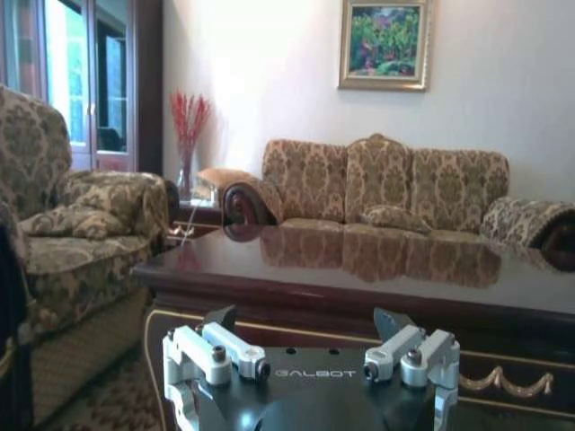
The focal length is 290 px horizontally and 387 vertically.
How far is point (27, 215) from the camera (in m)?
1.418
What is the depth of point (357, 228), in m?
1.980
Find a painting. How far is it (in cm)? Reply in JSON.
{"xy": [386, 33], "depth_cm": 266.8}
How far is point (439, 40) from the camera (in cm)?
262.7
